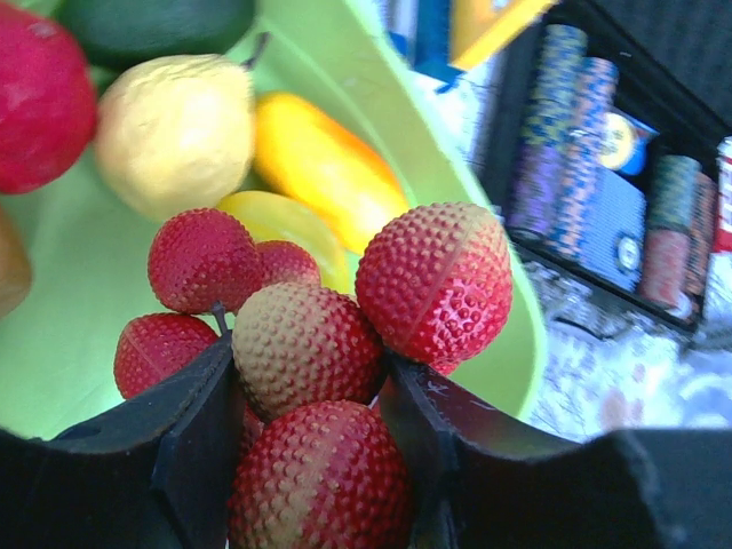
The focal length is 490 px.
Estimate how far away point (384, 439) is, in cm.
9.3
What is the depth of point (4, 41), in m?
0.177
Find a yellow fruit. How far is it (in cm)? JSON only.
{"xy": [173, 140], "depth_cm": 21.3}
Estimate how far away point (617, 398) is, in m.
0.471
